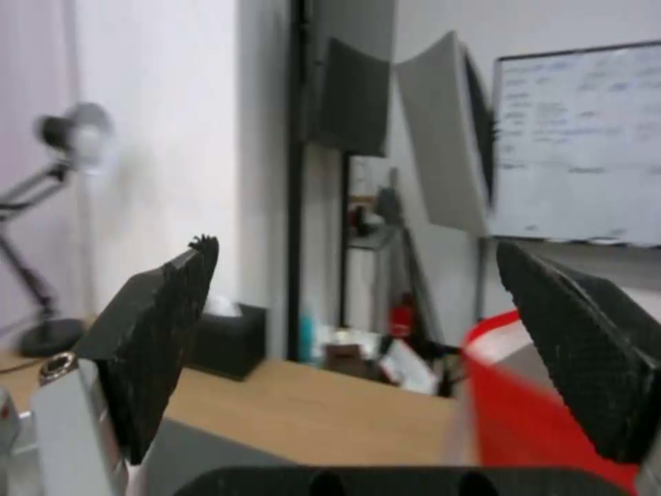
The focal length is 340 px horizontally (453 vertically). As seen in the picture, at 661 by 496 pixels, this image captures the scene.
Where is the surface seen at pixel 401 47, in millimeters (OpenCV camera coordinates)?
(593, -1268, 2844)

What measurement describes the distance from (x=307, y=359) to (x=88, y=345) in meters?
1.071

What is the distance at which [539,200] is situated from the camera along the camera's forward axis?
2434 mm

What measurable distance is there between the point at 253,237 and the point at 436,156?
116.5 centimetres

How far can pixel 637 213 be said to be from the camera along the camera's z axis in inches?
88.65

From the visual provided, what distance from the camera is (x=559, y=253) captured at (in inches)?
99.71

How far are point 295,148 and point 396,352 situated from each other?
134.7 centimetres

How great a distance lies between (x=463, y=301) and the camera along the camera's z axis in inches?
115.94

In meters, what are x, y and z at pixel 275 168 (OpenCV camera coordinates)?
(-0.166, -0.171, 0.988)

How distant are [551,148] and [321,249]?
1.981m

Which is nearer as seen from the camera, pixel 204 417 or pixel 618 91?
pixel 204 417

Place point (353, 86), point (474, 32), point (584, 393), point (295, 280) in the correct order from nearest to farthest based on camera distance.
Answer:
point (584, 393)
point (295, 280)
point (353, 86)
point (474, 32)

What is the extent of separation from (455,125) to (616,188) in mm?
1594

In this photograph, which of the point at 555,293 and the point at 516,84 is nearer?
the point at 555,293

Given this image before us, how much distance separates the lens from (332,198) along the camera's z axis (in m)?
1.391

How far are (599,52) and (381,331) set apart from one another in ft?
6.637

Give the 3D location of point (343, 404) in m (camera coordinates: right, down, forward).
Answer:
(0.025, 0.246, 0.690)

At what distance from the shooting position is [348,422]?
638 mm

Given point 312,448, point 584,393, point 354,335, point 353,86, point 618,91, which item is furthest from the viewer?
point 618,91

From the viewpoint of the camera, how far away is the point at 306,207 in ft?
3.865

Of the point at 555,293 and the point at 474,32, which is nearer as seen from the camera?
the point at 555,293

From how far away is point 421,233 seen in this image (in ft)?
9.843

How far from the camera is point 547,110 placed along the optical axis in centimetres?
235.2
